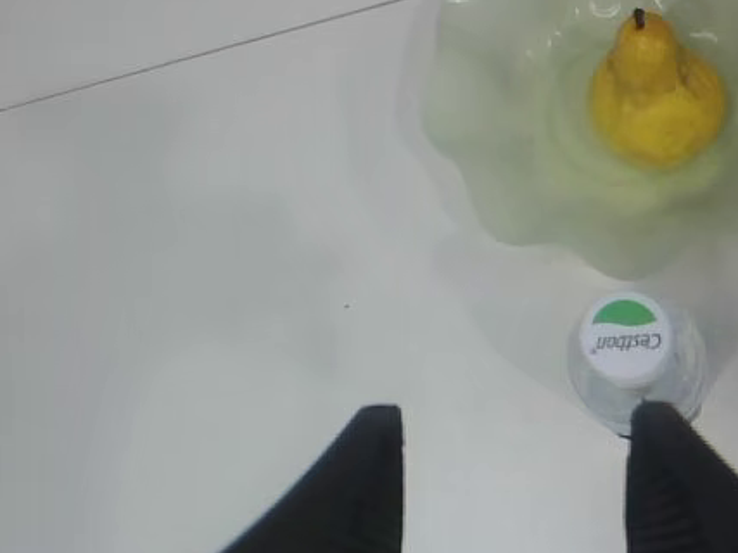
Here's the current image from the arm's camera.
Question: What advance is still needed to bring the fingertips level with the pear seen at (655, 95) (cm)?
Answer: about 32.2 centimetres

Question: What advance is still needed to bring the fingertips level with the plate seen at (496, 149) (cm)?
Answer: about 36.3 centimetres

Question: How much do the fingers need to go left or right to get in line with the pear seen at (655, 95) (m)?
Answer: right 0.075 metres

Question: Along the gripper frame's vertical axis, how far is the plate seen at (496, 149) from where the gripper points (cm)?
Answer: down 5.0 centimetres

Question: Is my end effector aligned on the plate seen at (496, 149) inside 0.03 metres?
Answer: no

